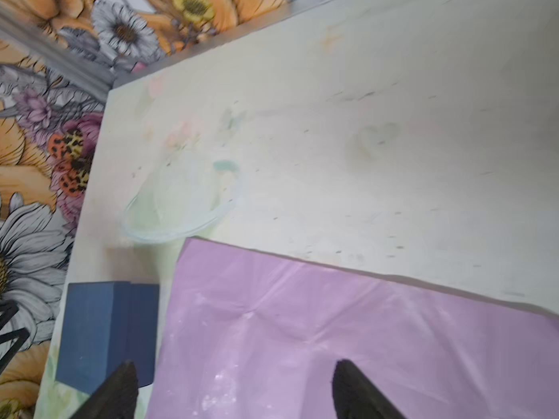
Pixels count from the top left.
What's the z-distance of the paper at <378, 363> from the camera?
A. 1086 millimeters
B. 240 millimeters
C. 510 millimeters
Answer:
B
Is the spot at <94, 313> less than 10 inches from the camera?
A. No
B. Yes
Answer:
A
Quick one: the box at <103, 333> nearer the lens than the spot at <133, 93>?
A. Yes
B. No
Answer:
A
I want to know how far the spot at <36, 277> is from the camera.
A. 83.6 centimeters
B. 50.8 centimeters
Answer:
B
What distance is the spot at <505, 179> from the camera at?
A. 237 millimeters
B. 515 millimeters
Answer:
A
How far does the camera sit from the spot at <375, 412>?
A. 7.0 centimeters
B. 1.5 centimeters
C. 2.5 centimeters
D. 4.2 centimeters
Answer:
A
